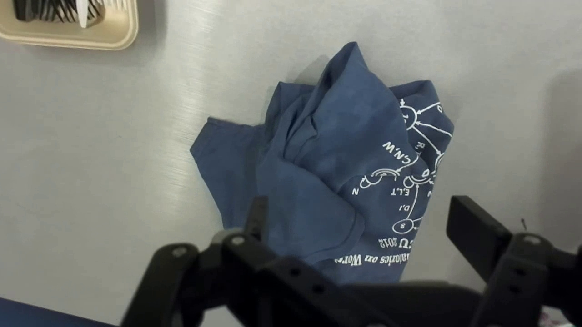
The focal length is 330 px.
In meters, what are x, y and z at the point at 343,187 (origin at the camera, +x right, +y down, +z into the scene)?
(0.057, 0.026, 0.378)

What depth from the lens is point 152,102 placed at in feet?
1.292

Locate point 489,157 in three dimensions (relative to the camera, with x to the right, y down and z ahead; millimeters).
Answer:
(237, -8, 404)

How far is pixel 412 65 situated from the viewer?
0.366 meters

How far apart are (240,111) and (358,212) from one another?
0.601 feet

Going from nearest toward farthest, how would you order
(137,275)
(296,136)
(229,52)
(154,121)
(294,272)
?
(294,272) < (296,136) < (229,52) < (154,121) < (137,275)

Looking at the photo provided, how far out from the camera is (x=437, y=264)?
46.6cm

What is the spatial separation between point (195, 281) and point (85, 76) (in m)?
0.375

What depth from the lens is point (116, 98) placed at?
39.4 centimetres

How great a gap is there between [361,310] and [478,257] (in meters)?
0.083

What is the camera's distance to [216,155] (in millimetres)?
400

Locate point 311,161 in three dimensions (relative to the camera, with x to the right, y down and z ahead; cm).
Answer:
(2.0, -0.4, 35.8)

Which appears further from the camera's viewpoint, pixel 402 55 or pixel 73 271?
pixel 73 271

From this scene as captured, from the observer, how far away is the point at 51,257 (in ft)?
1.602

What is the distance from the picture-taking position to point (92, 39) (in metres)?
0.328

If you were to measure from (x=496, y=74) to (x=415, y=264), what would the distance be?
26.5 cm

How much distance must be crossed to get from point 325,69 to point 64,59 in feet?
0.975

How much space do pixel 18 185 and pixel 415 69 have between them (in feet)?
1.712

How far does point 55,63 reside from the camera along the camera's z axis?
381 millimetres

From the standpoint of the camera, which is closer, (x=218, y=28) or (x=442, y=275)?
(x=218, y=28)

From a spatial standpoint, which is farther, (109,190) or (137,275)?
(137,275)

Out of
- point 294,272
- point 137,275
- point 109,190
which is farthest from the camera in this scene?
point 137,275

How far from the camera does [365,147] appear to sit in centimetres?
33.4
